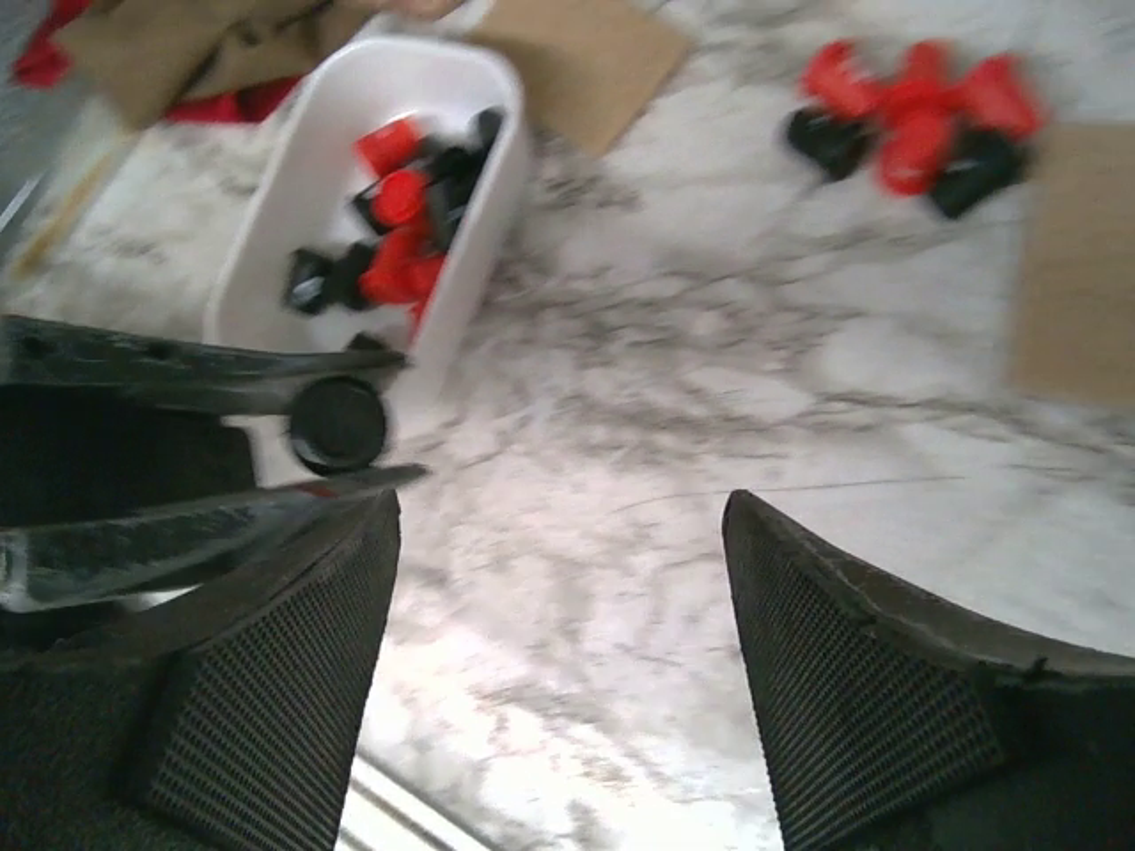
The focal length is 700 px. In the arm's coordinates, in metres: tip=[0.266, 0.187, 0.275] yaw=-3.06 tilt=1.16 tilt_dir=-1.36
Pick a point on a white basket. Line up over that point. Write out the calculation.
White basket: pixel (383, 78)
Where the gripper would land: (699, 576)
Error right in the picture ≈ -0.189 m
Error up in the picture ≈ 0.337 m
Picture right, in the arm's axes = (cos(yaw), sin(yaw)) = (cos(-3.06), sin(-3.06)) = (-0.997, -0.082)
Picture up, in the arm's axes = (-sin(yaw), cos(yaw)) = (0.082, -0.997)
Move = error right · picture right + error up · picture up = -0.189 · (-0.997, -0.082) + 0.337 · (0.082, -0.997) = (0.216, -0.320) m
Goal = tip + move = (0.266, 0.187) + (0.216, -0.320) = (0.482, -0.133) m
Length of the move = √(0.216² + (-0.320)²) = 0.386 m
Lined up before the move (within 0.02 m)? 0.386 ≥ 0.02, so no
